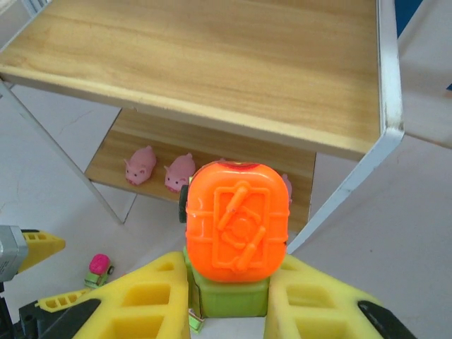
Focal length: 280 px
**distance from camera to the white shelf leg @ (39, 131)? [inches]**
I'd estimate 10.4 in.

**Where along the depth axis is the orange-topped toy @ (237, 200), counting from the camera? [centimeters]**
The orange-topped toy @ (237, 200) sits about 6.3 cm away.

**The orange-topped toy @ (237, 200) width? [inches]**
Close to 1.0 in.

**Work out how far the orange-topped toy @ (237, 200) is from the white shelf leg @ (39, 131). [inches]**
Close to 10.7 in.

